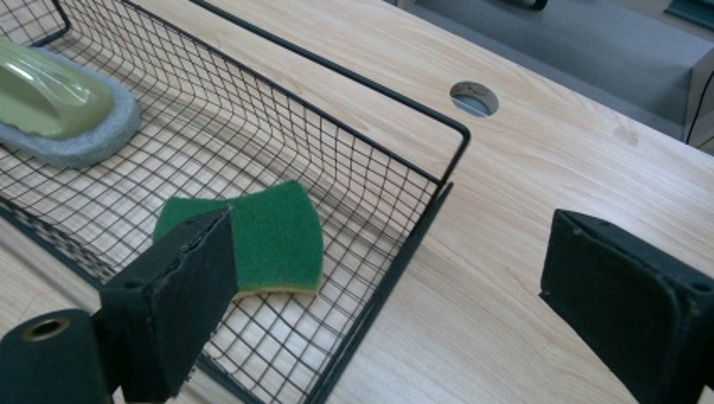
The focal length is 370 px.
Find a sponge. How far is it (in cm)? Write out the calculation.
Location: (253, 234)
Opposite edges: (237, 197), (239, 296)
Apparent size = √((239 - 237)² + (296 - 197)²) = 99 px
Real size ≈ 6.3 cm
Distance from the camera = focal length × real size / apparent size = 370 × 6.3 / 99 = 23.5 cm
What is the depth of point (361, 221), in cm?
27.1
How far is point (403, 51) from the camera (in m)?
0.383
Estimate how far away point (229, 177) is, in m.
0.278
